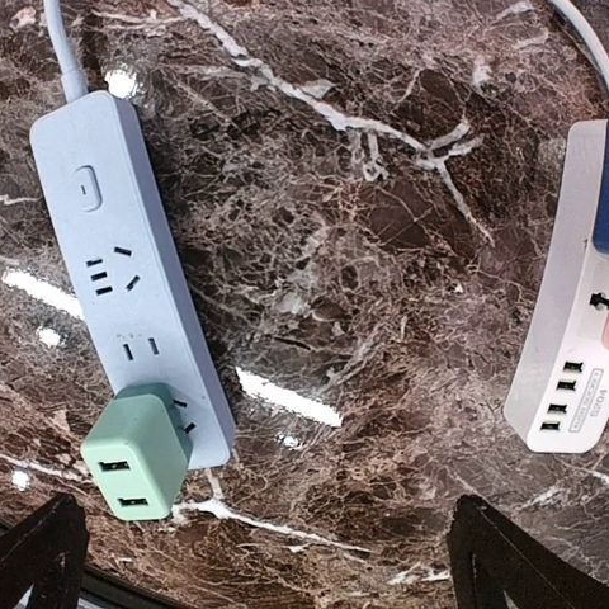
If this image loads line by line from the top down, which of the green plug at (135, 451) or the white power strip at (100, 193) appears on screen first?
the white power strip
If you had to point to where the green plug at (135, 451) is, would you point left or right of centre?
left
